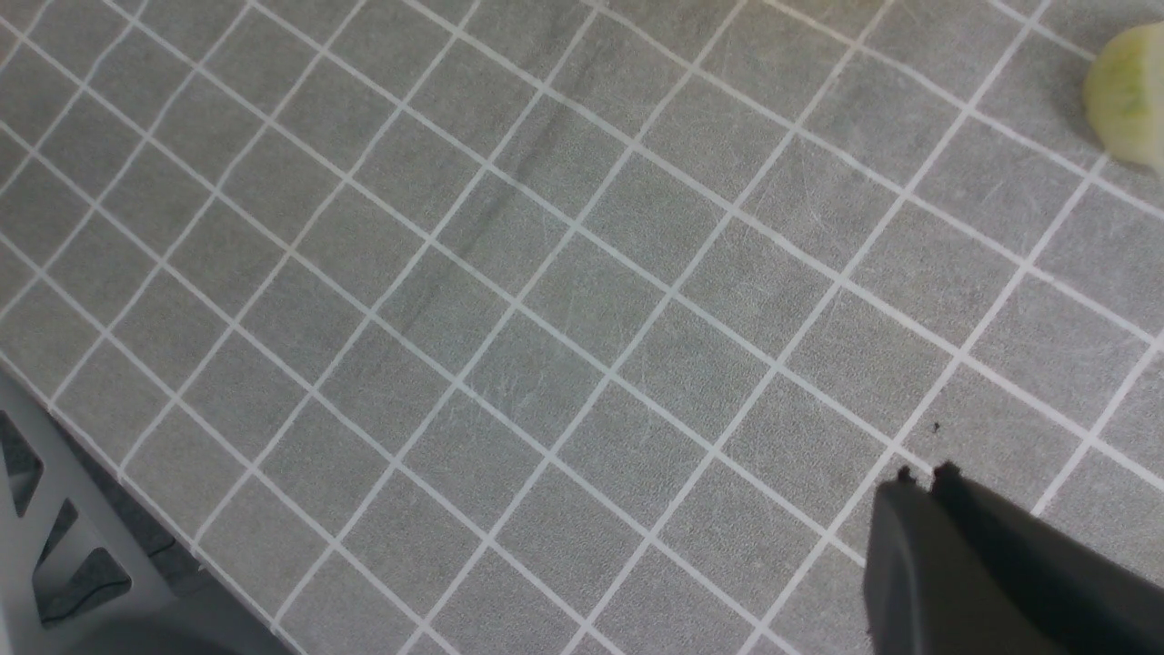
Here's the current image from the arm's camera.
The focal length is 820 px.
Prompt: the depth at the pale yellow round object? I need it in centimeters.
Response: 28.0

